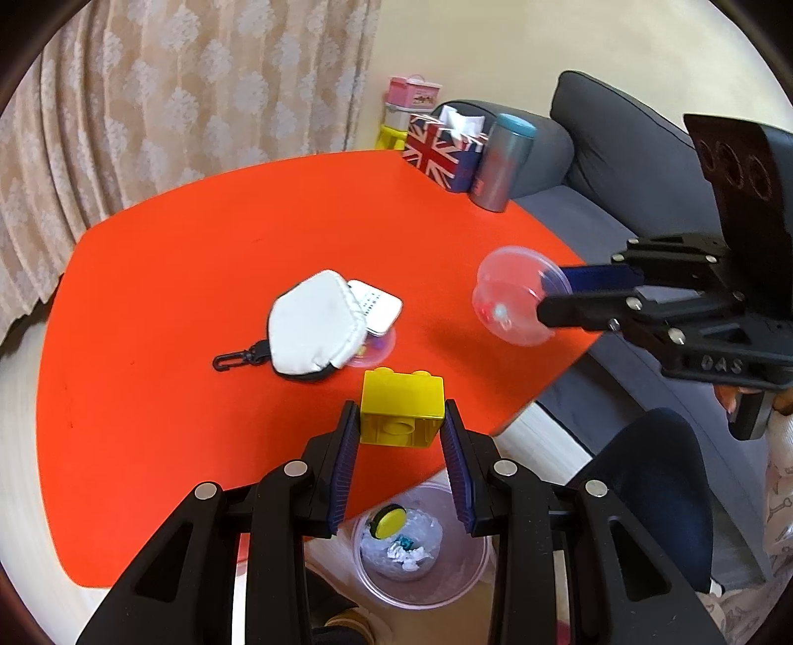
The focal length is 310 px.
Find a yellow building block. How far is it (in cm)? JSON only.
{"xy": [403, 408], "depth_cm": 11.1}
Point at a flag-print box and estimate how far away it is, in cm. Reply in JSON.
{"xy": [447, 155], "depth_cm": 42.9}
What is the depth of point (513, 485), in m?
0.068
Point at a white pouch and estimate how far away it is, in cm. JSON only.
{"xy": [317, 321], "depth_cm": 20.7}
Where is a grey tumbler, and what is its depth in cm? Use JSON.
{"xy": [510, 140], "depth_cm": 35.1}
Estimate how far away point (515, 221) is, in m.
0.449
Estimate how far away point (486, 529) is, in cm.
6.4
